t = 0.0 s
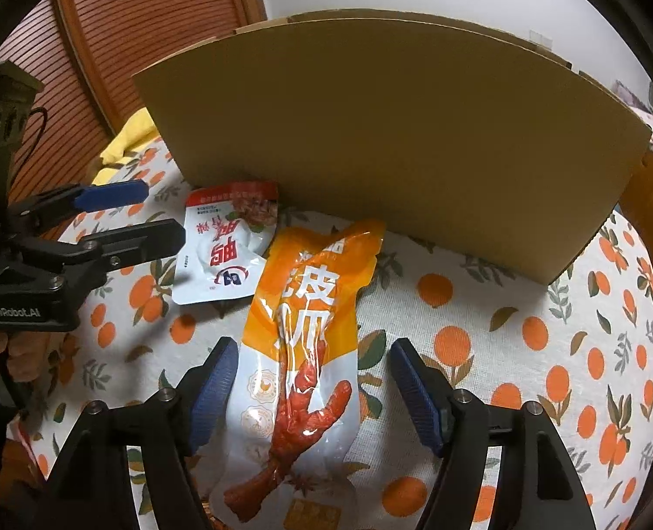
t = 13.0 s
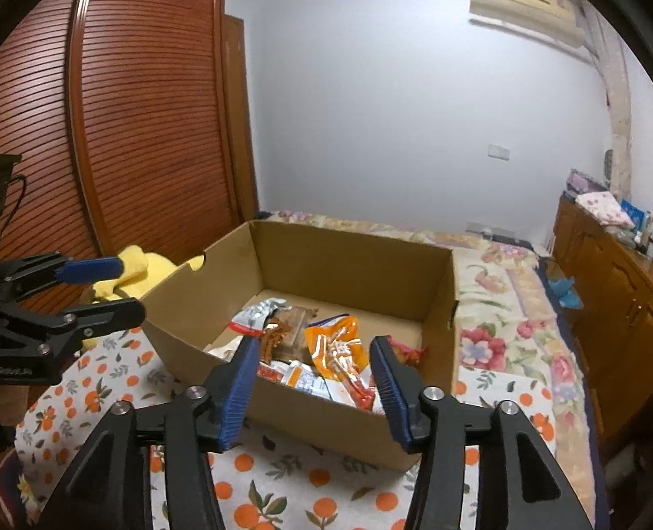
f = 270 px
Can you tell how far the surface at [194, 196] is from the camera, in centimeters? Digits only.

99

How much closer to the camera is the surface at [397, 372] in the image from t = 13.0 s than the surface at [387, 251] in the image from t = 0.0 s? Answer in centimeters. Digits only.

7

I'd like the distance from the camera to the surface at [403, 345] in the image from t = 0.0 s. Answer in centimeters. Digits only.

11

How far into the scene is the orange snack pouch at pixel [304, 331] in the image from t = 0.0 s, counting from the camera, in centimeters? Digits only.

12

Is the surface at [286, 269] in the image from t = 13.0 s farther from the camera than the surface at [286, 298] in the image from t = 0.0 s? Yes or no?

Yes.

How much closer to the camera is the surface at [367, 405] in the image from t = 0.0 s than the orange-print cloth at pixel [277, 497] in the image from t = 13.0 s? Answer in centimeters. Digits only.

6

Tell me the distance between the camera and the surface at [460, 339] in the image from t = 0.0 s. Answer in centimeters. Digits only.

12

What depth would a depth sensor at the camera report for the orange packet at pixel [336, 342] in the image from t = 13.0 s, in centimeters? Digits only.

30

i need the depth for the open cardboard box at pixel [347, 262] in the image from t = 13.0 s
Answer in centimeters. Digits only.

37

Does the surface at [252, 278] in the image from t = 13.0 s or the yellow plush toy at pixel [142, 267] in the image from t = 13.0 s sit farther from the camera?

yellow plush toy at pixel [142, 267] in the image from t = 13.0 s

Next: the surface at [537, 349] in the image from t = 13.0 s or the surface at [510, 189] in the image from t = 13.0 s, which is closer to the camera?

surface at [537, 349] in the image from t = 13.0 s

